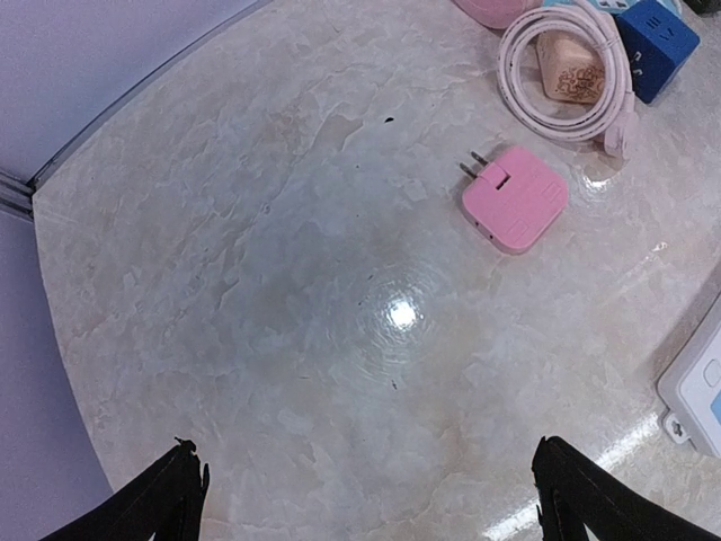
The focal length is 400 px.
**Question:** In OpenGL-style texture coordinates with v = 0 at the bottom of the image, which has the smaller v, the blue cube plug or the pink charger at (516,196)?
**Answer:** The pink charger

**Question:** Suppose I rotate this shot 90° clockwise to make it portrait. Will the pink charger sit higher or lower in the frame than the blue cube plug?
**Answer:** Higher

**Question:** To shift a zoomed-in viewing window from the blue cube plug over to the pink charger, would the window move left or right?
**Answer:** Left

